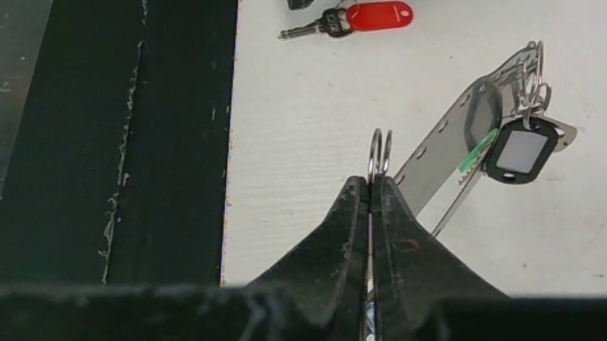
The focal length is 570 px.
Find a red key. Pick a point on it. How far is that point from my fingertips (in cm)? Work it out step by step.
Where the fingertips would meet: at (371, 189), depth: about 14.9 cm
Red key: at (373, 16), depth: about 40.2 cm
Ahead = object depth - fingertip depth = 40.2 - 14.9 = 25.3 cm
Right of the fingertips: about -0.1 cm
Down from the fingertips: about -9.2 cm
Straight-line distance = sqrt(ahead^2 + right^2 + down^2) = sqrt(25.3^2 + (-0.1)^2 + (-9.2)^2) = 26.9 cm
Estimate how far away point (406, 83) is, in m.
0.383
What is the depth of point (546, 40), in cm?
40.9
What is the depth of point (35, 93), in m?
0.360
